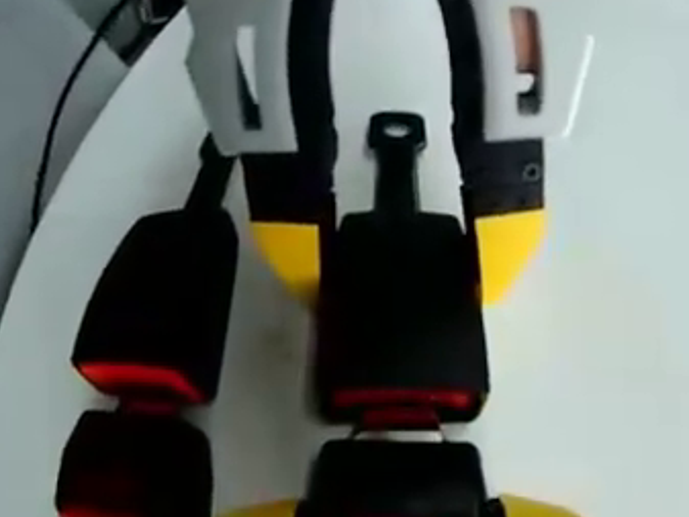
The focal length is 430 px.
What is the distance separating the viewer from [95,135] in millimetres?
253

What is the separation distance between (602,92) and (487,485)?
25.9 cm

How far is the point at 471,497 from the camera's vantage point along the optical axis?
0.323ft

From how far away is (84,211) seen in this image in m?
0.21

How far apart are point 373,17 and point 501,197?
0.27 m

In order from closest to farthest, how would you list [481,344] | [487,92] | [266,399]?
[487,92] → [481,344] → [266,399]

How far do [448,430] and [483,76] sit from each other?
0.358 feet

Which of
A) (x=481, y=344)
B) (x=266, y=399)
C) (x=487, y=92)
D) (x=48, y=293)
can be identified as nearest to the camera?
(x=487, y=92)

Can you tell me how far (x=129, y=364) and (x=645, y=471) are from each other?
0.596 feet

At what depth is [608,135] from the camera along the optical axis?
0.705 feet

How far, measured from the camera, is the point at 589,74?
25.5cm

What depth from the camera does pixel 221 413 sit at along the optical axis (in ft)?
0.47

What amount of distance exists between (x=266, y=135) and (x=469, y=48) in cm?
5.5

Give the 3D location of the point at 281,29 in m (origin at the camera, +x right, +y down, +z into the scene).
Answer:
(-0.015, -0.053, 0.090)

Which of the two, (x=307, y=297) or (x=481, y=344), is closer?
(x=481, y=344)

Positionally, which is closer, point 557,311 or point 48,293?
point 557,311

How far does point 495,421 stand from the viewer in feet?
0.44

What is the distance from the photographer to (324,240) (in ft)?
0.43

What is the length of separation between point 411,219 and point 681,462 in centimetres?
14.2

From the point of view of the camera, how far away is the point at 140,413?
12.5cm

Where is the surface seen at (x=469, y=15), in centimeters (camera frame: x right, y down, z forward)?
(2.6, -5.6, 8.4)

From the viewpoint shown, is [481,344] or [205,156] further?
[205,156]

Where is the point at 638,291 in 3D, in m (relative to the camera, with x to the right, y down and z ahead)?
(0.127, 0.011, 0.157)
